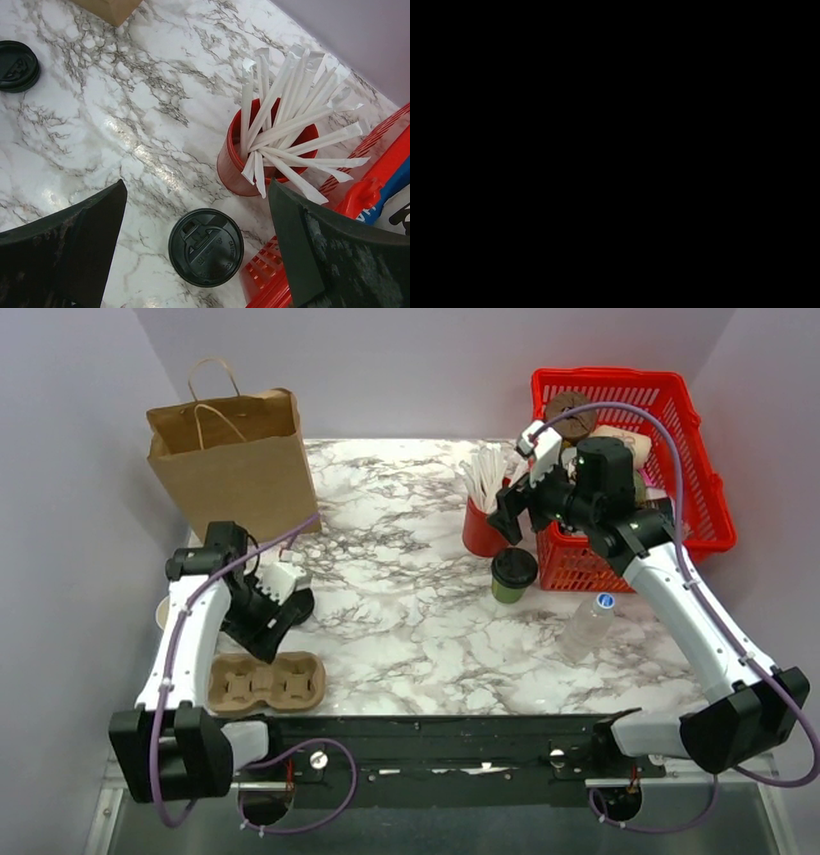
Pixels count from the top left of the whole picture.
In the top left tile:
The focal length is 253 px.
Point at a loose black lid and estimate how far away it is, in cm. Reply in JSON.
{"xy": [16, 64], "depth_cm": 44.0}
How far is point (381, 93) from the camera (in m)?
0.500
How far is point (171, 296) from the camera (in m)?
0.379
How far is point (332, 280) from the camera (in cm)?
7.6
